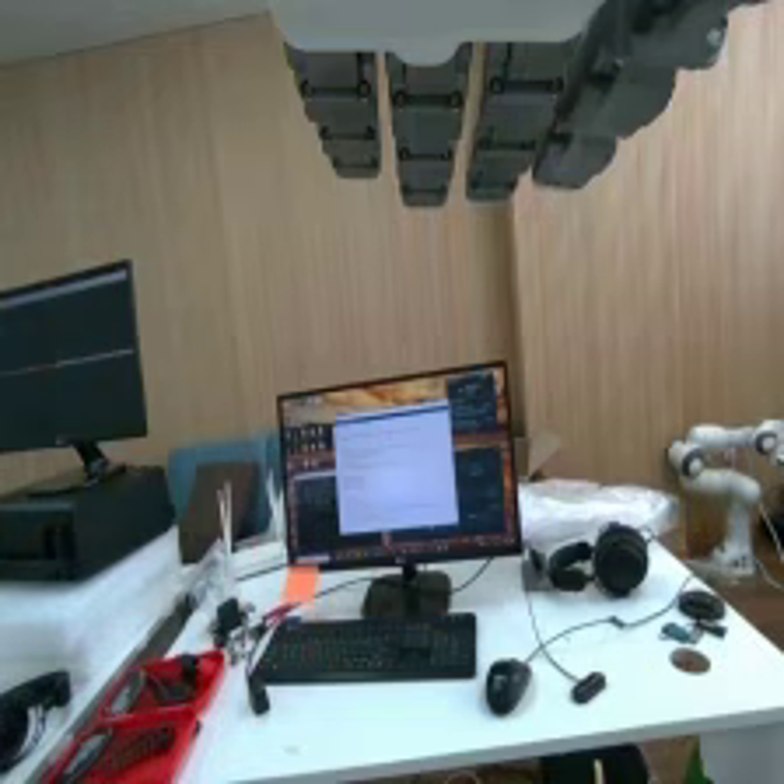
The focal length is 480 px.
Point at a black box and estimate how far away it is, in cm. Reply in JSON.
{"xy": [78, 533], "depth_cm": 102.4}
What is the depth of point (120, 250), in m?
2.595
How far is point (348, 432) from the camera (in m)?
1.081
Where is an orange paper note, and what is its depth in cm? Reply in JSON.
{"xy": [302, 582], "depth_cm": 107.3}
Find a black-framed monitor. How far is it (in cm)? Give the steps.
Position in the image: (411, 470)
Edge pixels: (288, 503), (514, 483)
Size in the image = √((514 - 288)² + (503 - 483)²) = 227 px
Physical size ≈ 50.7 cm
Distance from the camera = focal length × physical size / size in the image = 480 × 50.7 / 227 = 107.2 cm
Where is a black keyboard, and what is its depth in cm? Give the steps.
Position in the image: (432, 649)
Edge pixels: (266, 654), (473, 645)
Size in the image = √((473 - 266)² + (654 - 645)²) = 207 px
Physical size ≈ 40.9 cm
Distance from the camera = focal length × physical size / size in the image = 480 × 40.9 / 207 = 94.8 cm
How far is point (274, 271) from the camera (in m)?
2.579
